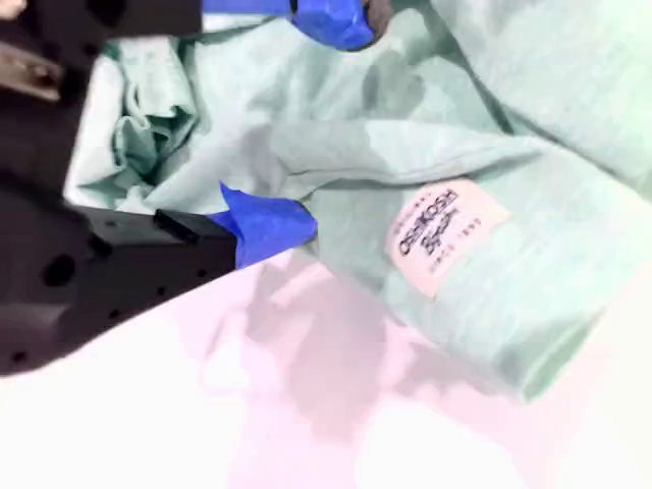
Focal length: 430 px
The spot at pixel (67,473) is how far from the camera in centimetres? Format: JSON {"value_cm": 21.6}
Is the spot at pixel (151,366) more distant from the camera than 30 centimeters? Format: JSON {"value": false}
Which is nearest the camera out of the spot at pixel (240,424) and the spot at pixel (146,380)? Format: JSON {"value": "spot at pixel (240,424)"}
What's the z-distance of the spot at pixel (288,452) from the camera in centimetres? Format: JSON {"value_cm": 14.9}
